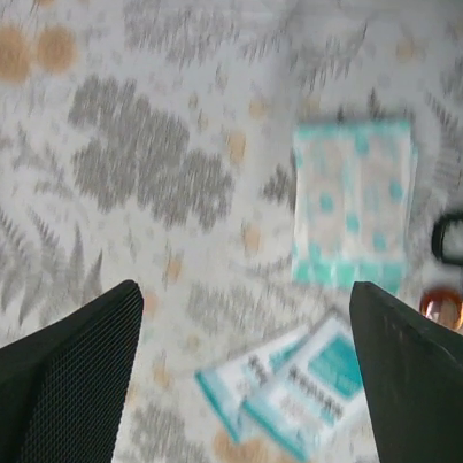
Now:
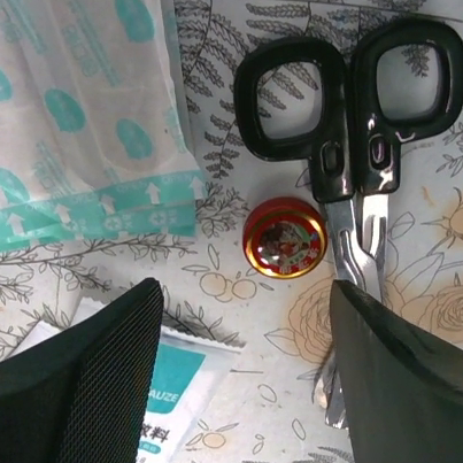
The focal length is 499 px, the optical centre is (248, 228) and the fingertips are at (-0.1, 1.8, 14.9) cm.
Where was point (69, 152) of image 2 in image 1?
[348, 241]
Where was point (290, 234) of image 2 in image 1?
[447, 305]
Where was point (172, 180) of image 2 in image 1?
[392, 266]
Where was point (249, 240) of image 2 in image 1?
[423, 303]
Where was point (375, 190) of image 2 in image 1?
out of view
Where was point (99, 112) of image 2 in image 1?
[366, 227]
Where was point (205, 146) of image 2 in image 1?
[411, 252]
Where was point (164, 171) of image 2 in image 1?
[389, 260]
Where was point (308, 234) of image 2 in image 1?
[457, 308]
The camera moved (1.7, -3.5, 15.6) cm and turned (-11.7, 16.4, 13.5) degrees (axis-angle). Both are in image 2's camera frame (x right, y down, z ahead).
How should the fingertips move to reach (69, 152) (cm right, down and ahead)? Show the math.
Same point in image 1: (348, 241)
Lens distortion: small
Corrected for the turn = (348, 241) rotated by (11.7, -16.4, -13.5) degrees = (193, 132)
Shift in x = 193 - 69 = 124 px
Pixels from centre = 193 - 248 = -55 px
Depth = (focal length · move right - pixels from centre · move ahead) / shift = (499 · 1.7 - (-55) · 15.6) / 124 = (848.3 - (-858)) / 124 = 1706.3 / 124 = 13.8 cm
Right of the camera = (x - centre x) · depth / focal length = (69 - 248) · 13.8 / 499 = -5.0 cm
Down from the camera = (y - centre y) · depth / focal length = (152 - 228) · 13.8 / 499 = -2.1 cm
Offset = (right, down, depth) - fingertips = (-5.0, -2.1, 13.8) - (-0.1, 1.8, 14.9) = (-4.9, -3.9, -1.1) cm
Between the fingers? no
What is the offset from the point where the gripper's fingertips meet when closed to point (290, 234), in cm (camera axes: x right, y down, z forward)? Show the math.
Same point in image 1: (447, 305)
Lens distortion: small
Corrected for the turn = (447, 305) rotated by (11.7, -16.4, -13.5) degrees = (295, 172)
Shift in y = 172 - 234 = -62 px
Pixels from centre = 172 - 228 = -56 px
Depth = (focal length · move down - pixels from centre · move ahead) / shift = (499 · (-3.5) - (-56) · 15.6) / (-62) = (-1746.5 - (-873.6)) / (-62) = -872.9 / (-62) = 14.1 cm
Right of the camera = (x - centre x) · depth / focal length = (290 - 248) · 14.1 / 499 = 1.2 cm
Down from the camera = (y - centre y) · depth / focal length = (234 - 228) · 14.1 / 499 = 0.2 cm
Offset = (right, down, depth) - fingertips = (1.2, 0.2, 14.1) - (-0.1, 1.8, 14.9) = (1.3, -1.6, -0.8) cm
Between the fingers? maybe
